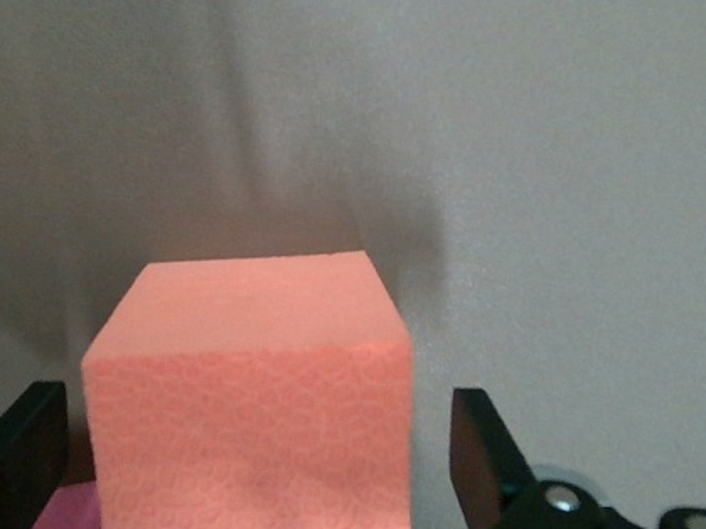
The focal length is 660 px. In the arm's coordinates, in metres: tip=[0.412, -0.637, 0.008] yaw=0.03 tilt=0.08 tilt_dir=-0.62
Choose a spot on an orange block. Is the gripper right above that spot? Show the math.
Orange block: at (245, 427)
Where the gripper would land: (260, 420)
Gap right in the image ≈ -0.001 m
Gap up in the image ≈ 0.027 m
Image right, in the arm's axes = (cos(yaw), sin(yaw)) = (cos(0.03), sin(0.03)) = (1.000, 0.030)
Image up, in the arm's axes = (-sin(yaw), cos(yaw)) = (-0.030, 1.000)
Move = gap right · image right + gap up · image up = -0.001 · (1.000, 0.030) + 0.027 · (-0.030, 1.000) = (-0.002, 0.027) m
Goal = tip + move = (0.412, -0.637) + (-0.002, 0.027) = (0.410, -0.610) m
Distance to move = √((-0.002)² + 0.027²) = 0.027 m
Lined up (within 0.02 m)? 0.027 ≥ 0.02, so no
